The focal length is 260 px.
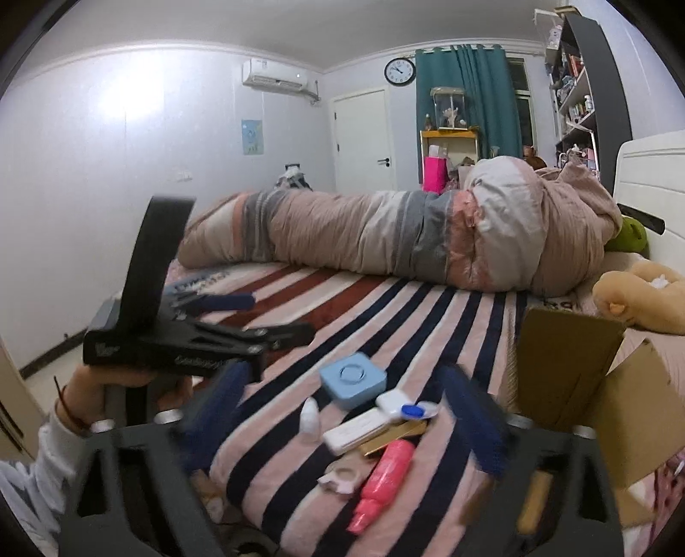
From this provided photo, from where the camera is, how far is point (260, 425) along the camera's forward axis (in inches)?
12.47

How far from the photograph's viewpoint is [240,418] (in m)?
0.327

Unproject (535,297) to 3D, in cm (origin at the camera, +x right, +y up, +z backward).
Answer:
(53.3, -1.3, -58.3)

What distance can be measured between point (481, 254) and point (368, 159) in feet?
10.160

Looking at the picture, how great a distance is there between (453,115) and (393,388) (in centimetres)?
291.7

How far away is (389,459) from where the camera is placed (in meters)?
0.238

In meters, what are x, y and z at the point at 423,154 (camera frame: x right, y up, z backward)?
(0.910, 1.538, -2.572)

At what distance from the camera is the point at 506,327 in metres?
0.485

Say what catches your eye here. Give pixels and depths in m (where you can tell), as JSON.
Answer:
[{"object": "blue square case", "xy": [353, 380], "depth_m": 0.364}, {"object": "small clear dropper bottle", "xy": [311, 418]}, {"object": "white rectangular case", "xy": [358, 431], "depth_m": 0.292}, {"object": "open cardboard box", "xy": [600, 407]}, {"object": "pink bottle", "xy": [383, 480], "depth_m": 0.214}]

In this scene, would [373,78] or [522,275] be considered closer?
[522,275]

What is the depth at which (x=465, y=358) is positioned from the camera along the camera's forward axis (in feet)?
1.367

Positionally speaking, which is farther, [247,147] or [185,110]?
[247,147]

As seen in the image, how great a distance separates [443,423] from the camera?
300 millimetres

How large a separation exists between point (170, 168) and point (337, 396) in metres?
2.461

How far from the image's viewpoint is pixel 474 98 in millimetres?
2001

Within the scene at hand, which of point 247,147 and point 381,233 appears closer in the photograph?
point 381,233

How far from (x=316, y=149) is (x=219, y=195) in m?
1.568

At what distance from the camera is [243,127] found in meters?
2.279
